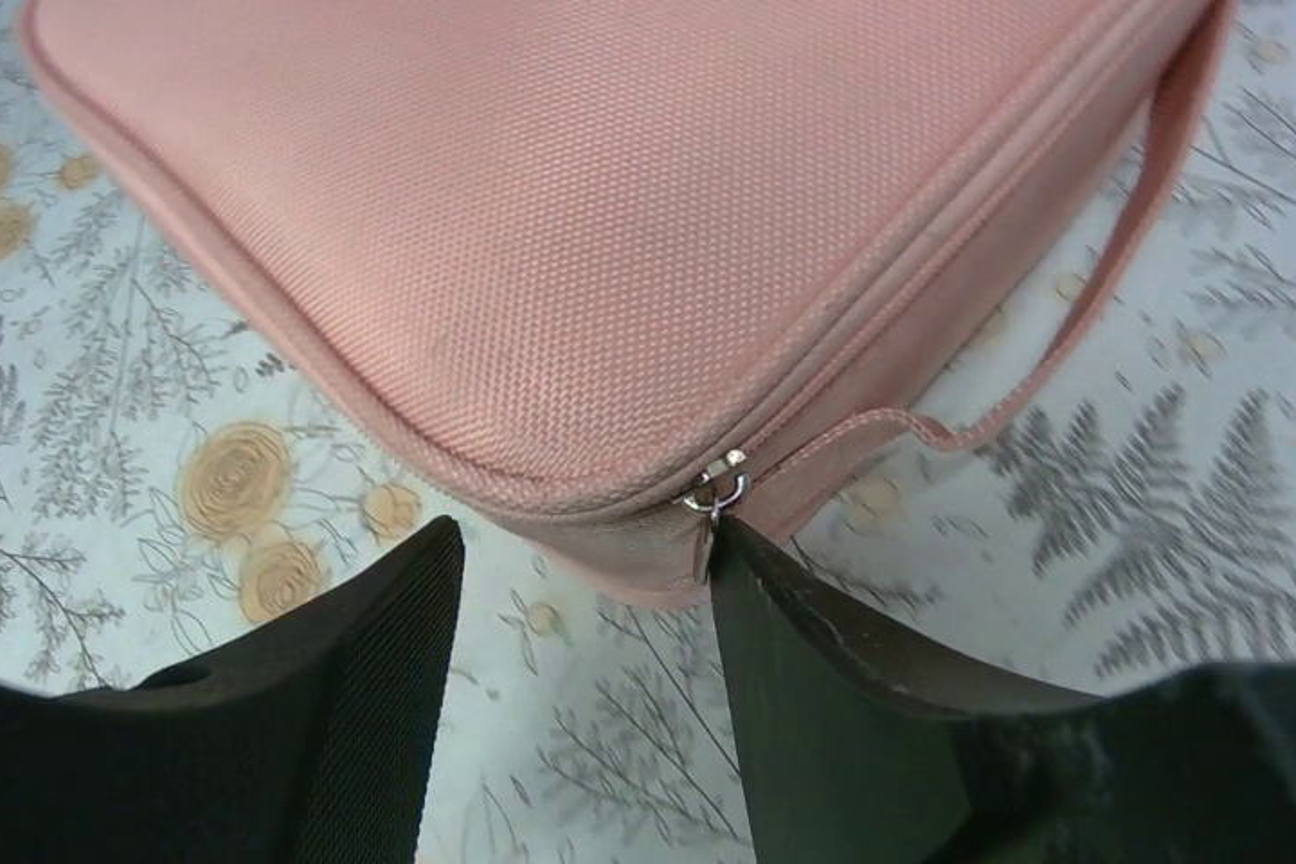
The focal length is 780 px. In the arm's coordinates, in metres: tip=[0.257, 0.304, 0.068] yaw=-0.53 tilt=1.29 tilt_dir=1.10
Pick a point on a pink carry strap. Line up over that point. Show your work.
Pink carry strap: pixel (1188, 80)
Spot straight below the gripper: (584, 536)
Error right in the picture ≈ 0.164 m
Error up in the picture ≈ 0.138 m
Picture right, in the arm's axes = (cos(yaw), sin(yaw)) = (cos(-0.53), sin(-0.53)) = (0.863, -0.506)
Picture up, in the arm's axes = (-sin(yaw), cos(yaw)) = (0.506, 0.863)
Move = error right × picture right + error up × picture up = 0.164 × (0.863, -0.506) + 0.138 × (0.506, 0.863) = (0.211, 0.036) m
Target = tip + move = (0.257, 0.304) + (0.211, 0.036) = (0.468, 0.340) m
Length of the move = √(0.211² + 0.036²) = 0.214 m
Lined up already (within 0.02 m)? 0.214 ≥ 0.02, so no
